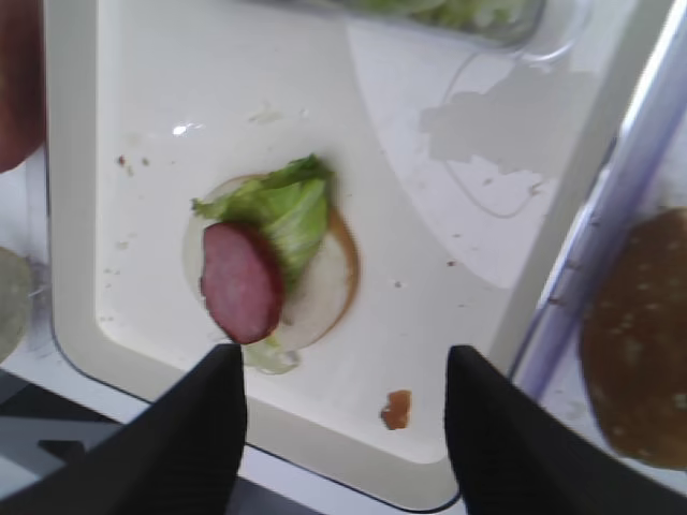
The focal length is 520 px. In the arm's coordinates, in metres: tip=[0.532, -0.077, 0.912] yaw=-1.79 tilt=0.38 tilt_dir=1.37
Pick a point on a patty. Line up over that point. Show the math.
Patty: pixel (242, 281)
Spot straight below the gripper: (454, 211)
Gap right in the picture ~ -0.085 m
Gap up in the picture ~ -0.032 m
Picture right, in the arm's axes = (cos(yaw), sin(yaw)) = (cos(-1.79), sin(-1.79)) = (-0.217, -0.976)
Picture up, in the arm's axes = (-sin(yaw), cos(yaw)) = (0.976, -0.217)
Move = gap right * picture right + gap up * picture up = -0.085 * (-0.217, -0.976) + (-0.032) * (0.976, -0.217) = (-0.013, 0.090) m
Goal = tip + move = (0.532, -0.077) + (-0.013, 0.090) = (0.519, 0.013) m
Distance to move = sqrt((-0.013)**2 + 0.090**2) = 0.091 m
Lined up already (within 0.02 m)? 0.091 >= 0.02, so no
